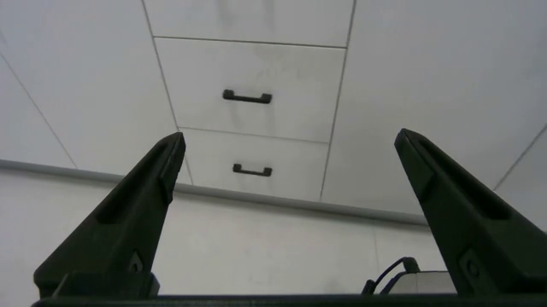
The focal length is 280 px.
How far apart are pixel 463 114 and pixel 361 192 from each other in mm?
281

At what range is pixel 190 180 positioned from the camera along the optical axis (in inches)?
31.21

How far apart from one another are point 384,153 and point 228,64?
0.38 meters

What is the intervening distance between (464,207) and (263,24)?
48.0 cm

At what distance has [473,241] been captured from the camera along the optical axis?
8.1 cm

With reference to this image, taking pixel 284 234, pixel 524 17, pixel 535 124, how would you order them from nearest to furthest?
1. pixel 524 17
2. pixel 535 124
3. pixel 284 234

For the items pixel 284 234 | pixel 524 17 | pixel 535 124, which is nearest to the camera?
pixel 524 17

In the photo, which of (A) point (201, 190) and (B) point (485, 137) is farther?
(A) point (201, 190)

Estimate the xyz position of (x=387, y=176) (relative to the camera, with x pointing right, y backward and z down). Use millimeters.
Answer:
(275, -661, 45)

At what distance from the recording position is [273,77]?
1.796 ft

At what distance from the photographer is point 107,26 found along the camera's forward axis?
1.784ft

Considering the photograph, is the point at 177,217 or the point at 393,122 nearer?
the point at 393,122

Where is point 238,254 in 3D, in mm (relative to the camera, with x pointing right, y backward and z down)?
(-89, -750, 259)

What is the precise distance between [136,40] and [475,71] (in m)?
0.63

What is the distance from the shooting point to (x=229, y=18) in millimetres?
493

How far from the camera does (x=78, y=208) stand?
0.86m

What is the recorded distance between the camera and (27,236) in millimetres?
805

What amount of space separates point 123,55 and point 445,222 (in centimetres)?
65.0

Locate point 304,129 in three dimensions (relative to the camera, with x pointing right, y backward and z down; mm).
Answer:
(72, -611, -63)

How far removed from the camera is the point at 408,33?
456mm

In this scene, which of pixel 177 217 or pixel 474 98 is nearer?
pixel 474 98

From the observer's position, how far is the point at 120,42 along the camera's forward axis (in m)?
0.56

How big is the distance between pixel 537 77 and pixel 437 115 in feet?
0.51
